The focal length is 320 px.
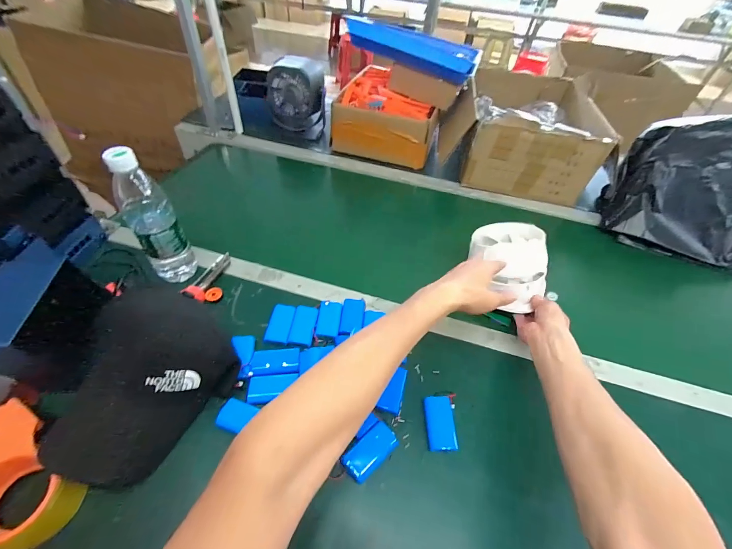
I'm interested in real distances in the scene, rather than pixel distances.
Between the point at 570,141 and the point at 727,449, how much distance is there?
0.62m

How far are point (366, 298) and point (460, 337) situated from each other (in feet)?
0.56

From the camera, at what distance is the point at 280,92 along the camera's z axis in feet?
2.80

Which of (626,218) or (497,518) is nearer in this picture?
(497,518)

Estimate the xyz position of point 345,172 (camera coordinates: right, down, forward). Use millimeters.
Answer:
(-54, -275, 859)

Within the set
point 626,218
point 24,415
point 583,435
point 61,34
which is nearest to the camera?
point 583,435

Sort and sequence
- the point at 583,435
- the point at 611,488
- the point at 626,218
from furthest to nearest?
the point at 626,218 → the point at 583,435 → the point at 611,488

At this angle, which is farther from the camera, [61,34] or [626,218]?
[61,34]

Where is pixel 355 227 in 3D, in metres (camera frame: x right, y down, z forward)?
(-0.030, -0.133, 0.894)

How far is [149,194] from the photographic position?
18.44 inches

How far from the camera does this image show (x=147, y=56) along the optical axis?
3.859 ft

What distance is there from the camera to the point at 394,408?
1.409 ft

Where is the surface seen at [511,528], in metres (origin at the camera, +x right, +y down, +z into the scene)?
(0.166, 0.289, 0.362)

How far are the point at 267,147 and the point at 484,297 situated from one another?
84.9cm

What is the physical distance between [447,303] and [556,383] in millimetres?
171

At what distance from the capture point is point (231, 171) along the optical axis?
3.284 feet

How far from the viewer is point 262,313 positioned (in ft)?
1.82

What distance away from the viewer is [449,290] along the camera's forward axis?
1.135ft

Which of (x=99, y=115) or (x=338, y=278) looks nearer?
(x=338, y=278)

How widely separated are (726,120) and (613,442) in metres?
0.76

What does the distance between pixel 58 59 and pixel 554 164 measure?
145.4cm

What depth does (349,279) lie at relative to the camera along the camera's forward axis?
92.4cm

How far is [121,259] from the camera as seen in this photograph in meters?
0.51
